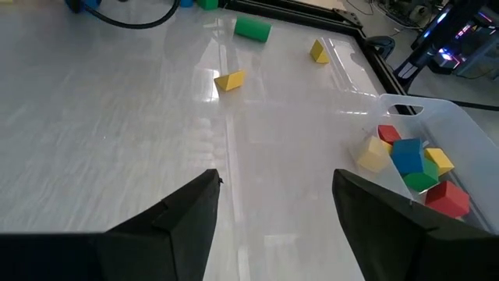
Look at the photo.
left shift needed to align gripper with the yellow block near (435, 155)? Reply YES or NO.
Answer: NO
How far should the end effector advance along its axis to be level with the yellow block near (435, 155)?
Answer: 21.4 cm
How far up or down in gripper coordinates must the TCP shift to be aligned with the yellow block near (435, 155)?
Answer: down by 8.2 cm
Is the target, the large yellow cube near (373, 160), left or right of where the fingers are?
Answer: right
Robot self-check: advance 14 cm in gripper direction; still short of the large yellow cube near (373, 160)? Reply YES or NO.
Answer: YES
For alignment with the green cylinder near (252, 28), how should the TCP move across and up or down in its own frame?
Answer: left by 0.6 cm; up by 8.3 cm
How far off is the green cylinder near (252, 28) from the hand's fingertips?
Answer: 39.7 cm
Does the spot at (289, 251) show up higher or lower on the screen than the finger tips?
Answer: lower
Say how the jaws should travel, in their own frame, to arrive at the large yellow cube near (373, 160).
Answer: right by 14.5 cm; down by 7.9 cm; forward by 19.4 cm
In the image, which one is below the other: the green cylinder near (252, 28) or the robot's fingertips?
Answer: the robot's fingertips
